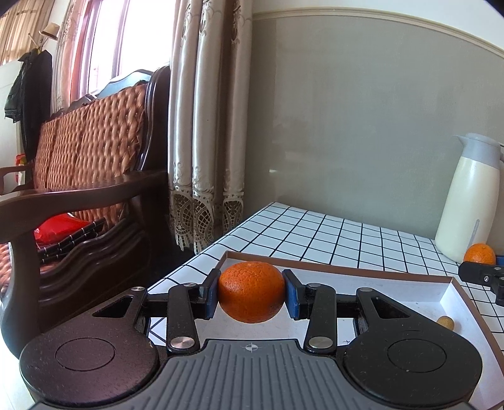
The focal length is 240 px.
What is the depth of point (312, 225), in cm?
50.2
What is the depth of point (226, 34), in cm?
46.7
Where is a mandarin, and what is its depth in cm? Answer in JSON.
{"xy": [251, 288], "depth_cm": 11.8}
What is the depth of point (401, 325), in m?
0.06
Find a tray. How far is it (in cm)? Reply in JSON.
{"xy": [434, 296], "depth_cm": 25.1}
